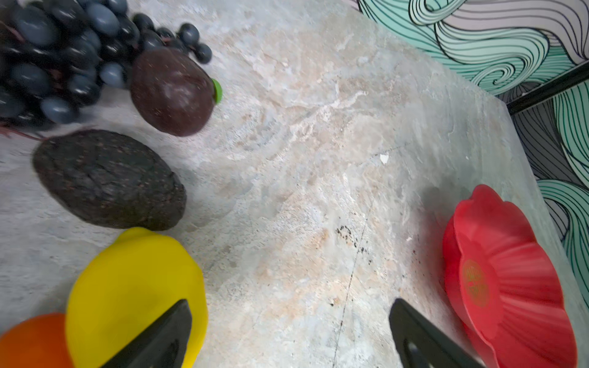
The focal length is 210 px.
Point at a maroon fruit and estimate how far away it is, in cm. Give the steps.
Location: (172, 92)
Edges: (145, 120), (195, 63)
Apparent size = sqrt((195 - 145)**2 + (120 - 63)**2) = 76 px
Physical size ~ 5.7 cm
Distance = focal length * physical size / apparent size = 210 * 5.7 / 76 = 15.8 cm
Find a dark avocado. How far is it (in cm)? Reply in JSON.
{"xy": [108, 180], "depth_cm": 11.6}
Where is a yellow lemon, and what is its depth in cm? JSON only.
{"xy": [133, 287], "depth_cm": 10.5}
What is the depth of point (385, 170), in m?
0.302
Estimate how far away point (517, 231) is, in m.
0.318
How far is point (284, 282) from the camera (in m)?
0.195
